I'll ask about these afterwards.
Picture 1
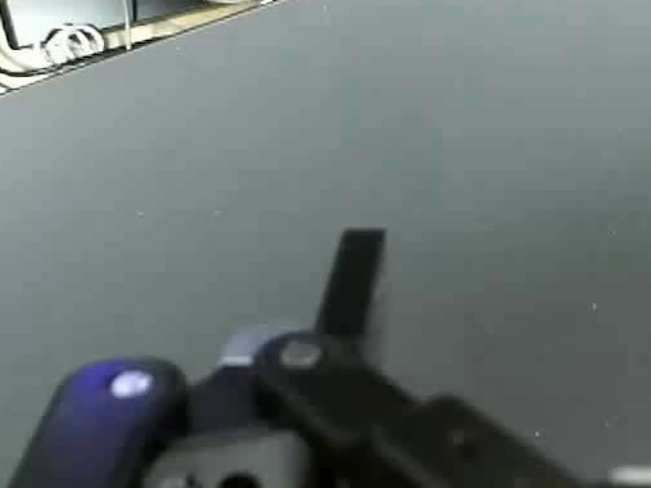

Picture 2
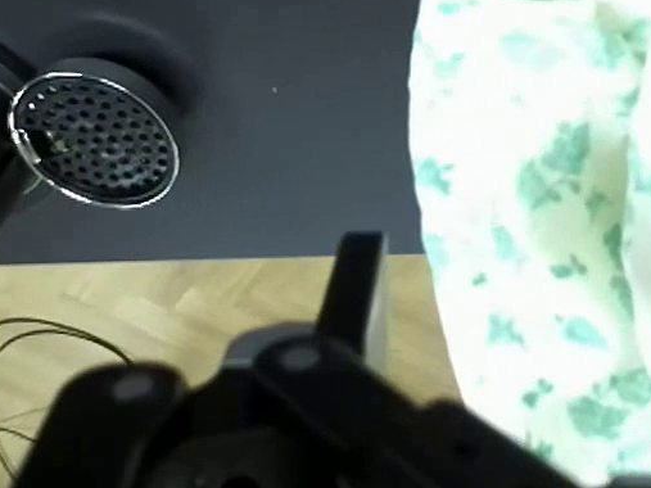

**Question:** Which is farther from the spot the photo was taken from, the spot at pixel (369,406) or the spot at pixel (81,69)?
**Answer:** the spot at pixel (81,69)

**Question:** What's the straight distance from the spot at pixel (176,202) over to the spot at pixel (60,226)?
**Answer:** 8.3 centimeters

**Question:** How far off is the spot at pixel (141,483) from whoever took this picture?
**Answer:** 10.0 centimeters

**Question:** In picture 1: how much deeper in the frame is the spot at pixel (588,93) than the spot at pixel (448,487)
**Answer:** 34.5 centimeters

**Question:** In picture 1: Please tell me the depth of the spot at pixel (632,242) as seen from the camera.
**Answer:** 44.3 centimeters

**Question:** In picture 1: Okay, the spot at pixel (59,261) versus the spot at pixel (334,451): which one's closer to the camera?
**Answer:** the spot at pixel (334,451)

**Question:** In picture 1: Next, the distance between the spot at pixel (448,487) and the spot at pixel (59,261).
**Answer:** 40.6 centimeters

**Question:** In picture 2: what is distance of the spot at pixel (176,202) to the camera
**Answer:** 59.3 centimeters

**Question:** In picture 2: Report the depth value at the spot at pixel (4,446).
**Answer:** 234.2 centimeters

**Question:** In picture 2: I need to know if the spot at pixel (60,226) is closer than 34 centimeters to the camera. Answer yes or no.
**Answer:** no

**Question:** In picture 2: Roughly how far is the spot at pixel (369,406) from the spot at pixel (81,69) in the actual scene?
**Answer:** 42.8 centimeters

